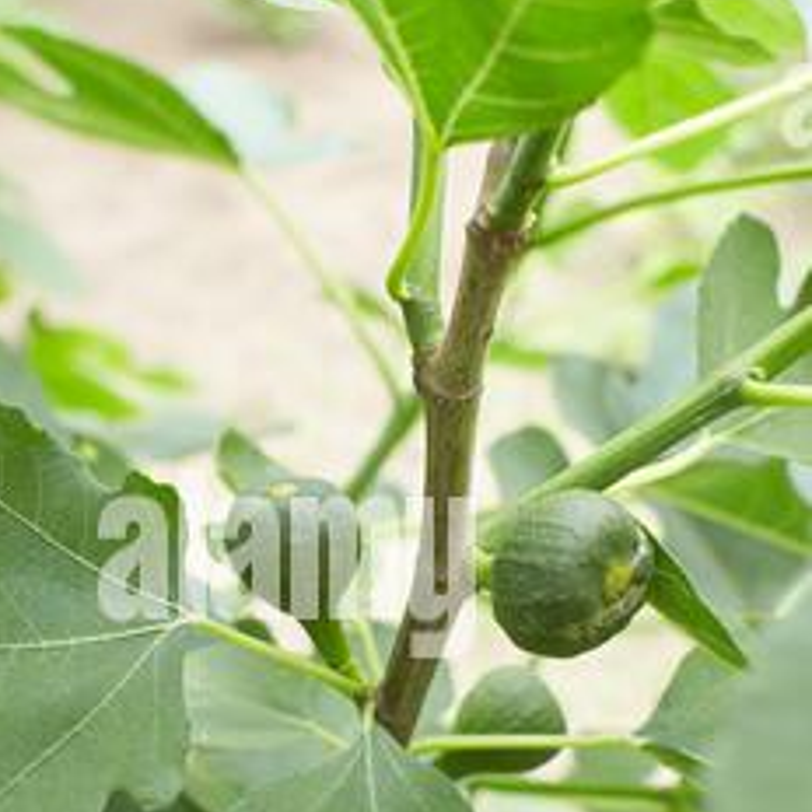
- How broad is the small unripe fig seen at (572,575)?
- 0.031 m.
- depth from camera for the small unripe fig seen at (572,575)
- 0.488 m.
